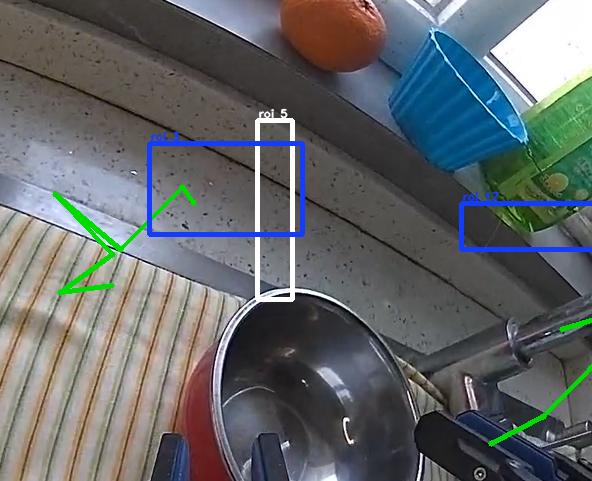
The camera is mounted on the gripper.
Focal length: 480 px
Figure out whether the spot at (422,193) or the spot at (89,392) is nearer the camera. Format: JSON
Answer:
{"value": "spot at (89,392)"}
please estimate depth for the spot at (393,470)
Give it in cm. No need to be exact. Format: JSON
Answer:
{"value_cm": 19}
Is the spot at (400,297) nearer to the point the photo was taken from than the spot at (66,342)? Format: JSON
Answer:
{"value": false}
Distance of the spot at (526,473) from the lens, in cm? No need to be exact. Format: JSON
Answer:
{"value_cm": 13}
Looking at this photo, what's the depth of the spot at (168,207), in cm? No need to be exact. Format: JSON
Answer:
{"value_cm": 29}
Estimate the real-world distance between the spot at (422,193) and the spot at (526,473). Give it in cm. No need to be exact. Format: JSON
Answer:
{"value_cm": 28}
